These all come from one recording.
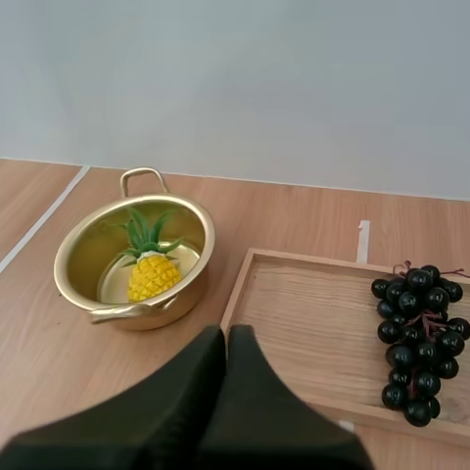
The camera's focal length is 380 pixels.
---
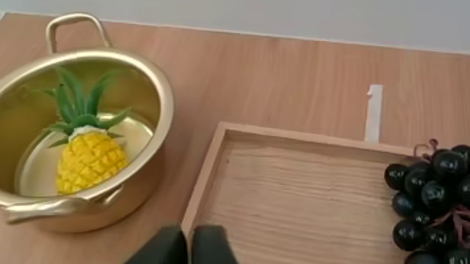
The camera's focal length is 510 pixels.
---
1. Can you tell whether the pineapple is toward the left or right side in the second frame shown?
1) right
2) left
2
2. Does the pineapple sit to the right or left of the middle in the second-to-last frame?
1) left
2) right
1
